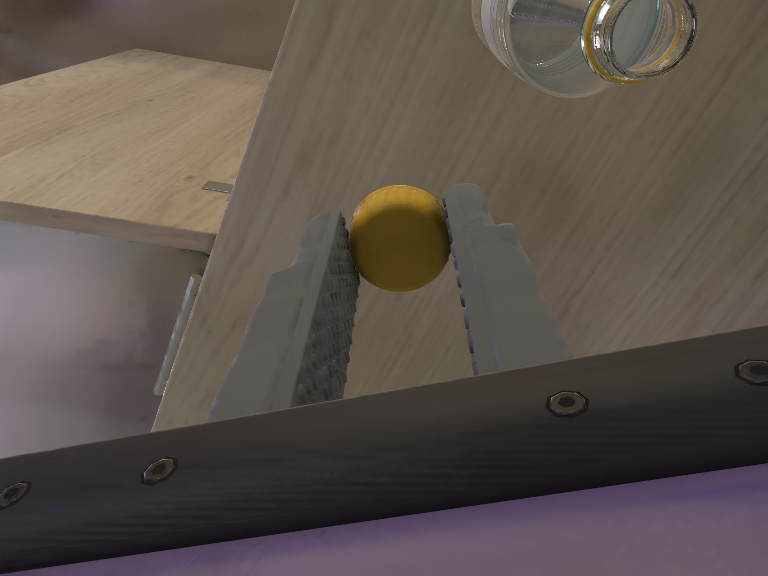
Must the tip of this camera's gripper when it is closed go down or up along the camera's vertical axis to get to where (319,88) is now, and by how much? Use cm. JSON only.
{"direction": "up", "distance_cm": 11.3}

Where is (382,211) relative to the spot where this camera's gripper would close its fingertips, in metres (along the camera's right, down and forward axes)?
(-0.005, -0.005, -0.015)

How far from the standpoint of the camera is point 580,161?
402 millimetres

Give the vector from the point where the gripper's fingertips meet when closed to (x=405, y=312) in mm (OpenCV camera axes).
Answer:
(12, 36, 277)

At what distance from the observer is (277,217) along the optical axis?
1.404 feet

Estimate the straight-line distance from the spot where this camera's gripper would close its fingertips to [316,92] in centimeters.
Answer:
23.5

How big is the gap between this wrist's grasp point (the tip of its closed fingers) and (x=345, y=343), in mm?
49

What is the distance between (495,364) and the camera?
3.76 inches

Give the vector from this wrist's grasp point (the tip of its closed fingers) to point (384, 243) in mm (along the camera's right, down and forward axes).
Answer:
(-5, 4, -10)

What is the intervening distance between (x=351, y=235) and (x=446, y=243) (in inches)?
1.11

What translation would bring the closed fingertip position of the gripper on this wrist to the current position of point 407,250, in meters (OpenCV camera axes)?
(0.002, 0.006, -0.009)

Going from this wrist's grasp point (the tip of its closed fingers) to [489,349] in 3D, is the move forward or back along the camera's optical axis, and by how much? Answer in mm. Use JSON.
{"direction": "back", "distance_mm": 85}

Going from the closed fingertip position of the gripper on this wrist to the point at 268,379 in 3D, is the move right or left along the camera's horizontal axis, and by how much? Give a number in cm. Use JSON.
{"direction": "left", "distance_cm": 2.6}

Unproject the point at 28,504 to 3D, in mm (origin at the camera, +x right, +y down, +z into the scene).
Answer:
(-45, 27, 74)

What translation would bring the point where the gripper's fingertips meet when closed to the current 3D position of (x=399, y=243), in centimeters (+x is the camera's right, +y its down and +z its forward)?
(0.0, 0.4, -1.0)

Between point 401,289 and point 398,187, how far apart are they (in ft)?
0.102

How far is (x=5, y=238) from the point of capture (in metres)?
1.057

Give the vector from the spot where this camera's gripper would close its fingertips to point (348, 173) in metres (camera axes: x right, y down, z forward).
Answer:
(-0.030, -0.063, 0.226)

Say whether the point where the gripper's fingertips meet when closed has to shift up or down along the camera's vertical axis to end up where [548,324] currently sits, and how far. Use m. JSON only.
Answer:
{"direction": "down", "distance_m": 0.023}

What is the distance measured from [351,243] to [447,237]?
0.028 m
